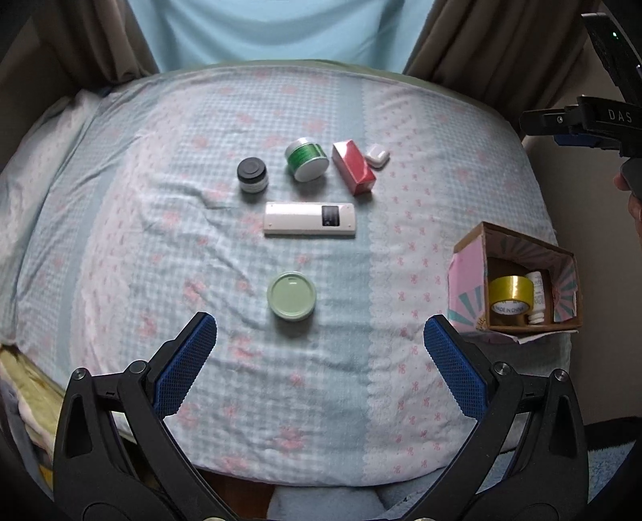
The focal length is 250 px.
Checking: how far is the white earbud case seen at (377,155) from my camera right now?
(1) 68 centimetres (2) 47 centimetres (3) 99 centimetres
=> 2
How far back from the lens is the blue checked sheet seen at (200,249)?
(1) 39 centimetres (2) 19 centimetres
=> 1
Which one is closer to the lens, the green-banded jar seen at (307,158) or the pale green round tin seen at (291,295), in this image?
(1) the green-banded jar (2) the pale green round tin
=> 2
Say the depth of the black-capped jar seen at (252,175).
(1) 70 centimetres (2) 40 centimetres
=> 2
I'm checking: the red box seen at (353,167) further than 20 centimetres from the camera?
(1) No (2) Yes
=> 2
